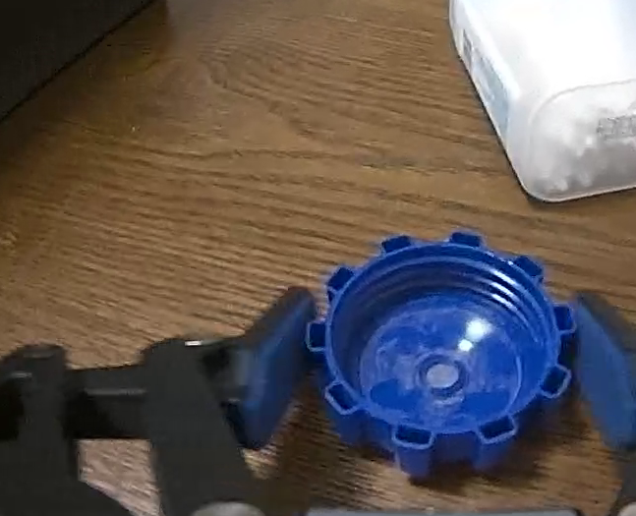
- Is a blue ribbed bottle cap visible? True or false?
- True
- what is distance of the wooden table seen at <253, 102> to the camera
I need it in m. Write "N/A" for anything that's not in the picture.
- About 0.239m
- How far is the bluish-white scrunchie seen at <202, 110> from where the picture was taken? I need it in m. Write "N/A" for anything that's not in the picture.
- N/A
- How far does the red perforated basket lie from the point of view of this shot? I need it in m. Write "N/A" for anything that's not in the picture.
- N/A
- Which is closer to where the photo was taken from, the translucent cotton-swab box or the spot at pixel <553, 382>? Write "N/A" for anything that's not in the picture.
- The spot at pixel <553, 382>
